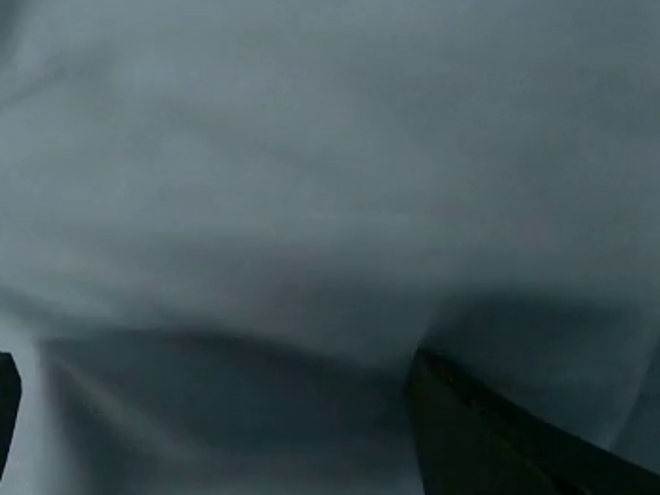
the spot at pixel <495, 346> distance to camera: 141 millimeters
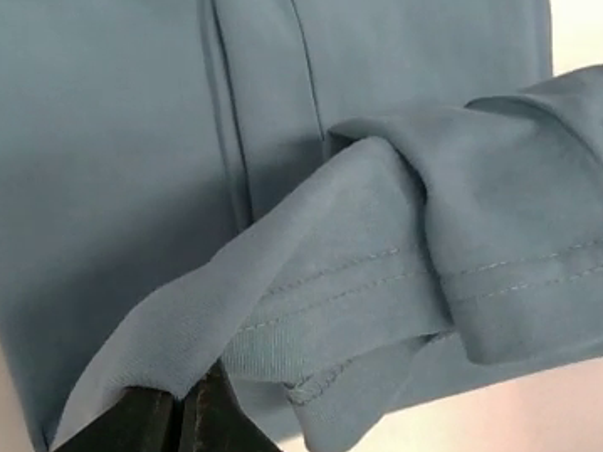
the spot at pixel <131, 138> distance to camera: 227 millimeters
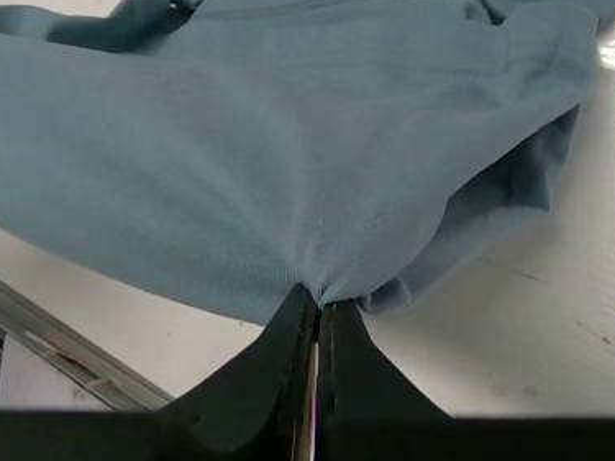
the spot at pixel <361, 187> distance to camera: 166 millimeters
